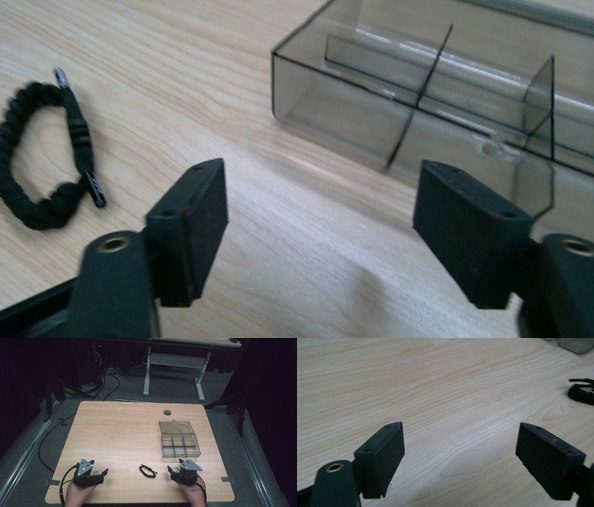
Of the two, the box @ 422,90 and the spot at pixel 82,161, the farther is the box @ 422,90.
Comparing how far the spot at pixel 377,192 and the spot at pixel 339,255 are from the camera, the farther is the spot at pixel 377,192.
The spot at pixel 19,37 and the box @ 422,90 sit about 25.7 centimeters from each other.
From the lens, the spot at pixel 131,76 is about 18.3 centimeters away.
The image puts the spot at pixel 437,216 at a depth of 8.7 centimeters.
Relative to the camera, the spot at pixel 19,37 sits at a depth of 19.8 centimeters.
From where the picture was taken, the spot at pixel 144,78 is about 18.2 centimeters away.
The distance of the spot at pixel 82,161 from the spot at pixel 339,255 is about 11.7 centimeters.
